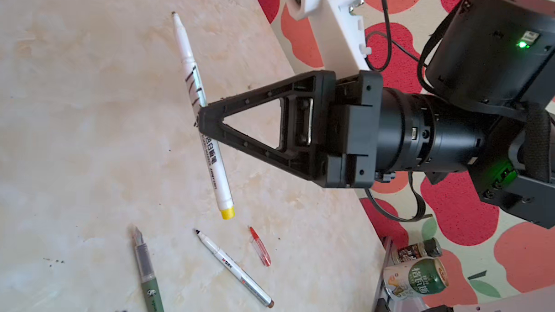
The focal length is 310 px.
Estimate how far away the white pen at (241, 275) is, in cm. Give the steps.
Actual size ~ 13.3 cm
Edges: (195, 230), (273, 306)
Size in pixels = sqrt((273 - 195)**2 + (306 - 230)**2) = 109 px
Depth = focal length * actual size / size in pixels = 310 * 13.3 / 109 = 37.8 cm
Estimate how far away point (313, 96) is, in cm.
19.2
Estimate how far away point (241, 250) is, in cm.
38.2
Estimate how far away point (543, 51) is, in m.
0.172
